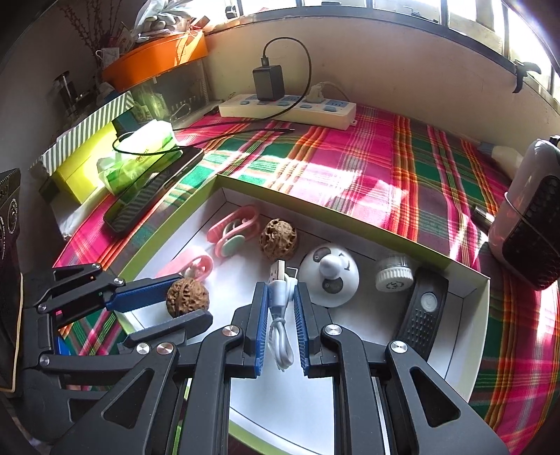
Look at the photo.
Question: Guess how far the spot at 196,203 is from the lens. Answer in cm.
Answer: Around 17.5 cm.

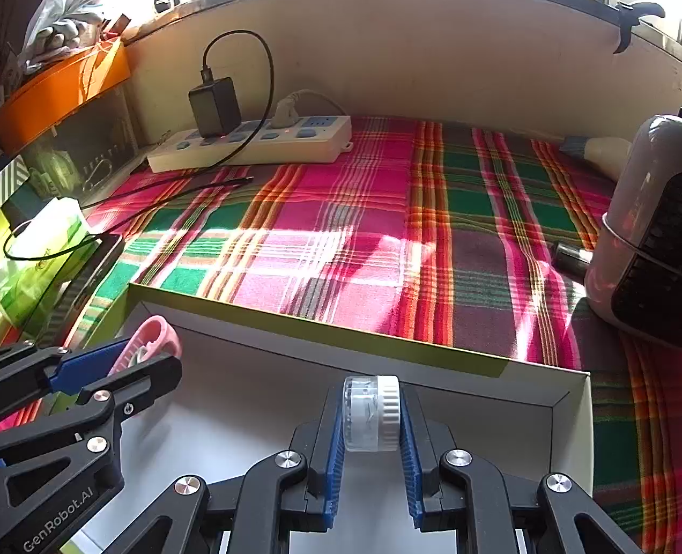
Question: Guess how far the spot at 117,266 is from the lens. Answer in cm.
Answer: Around 23.8 cm.

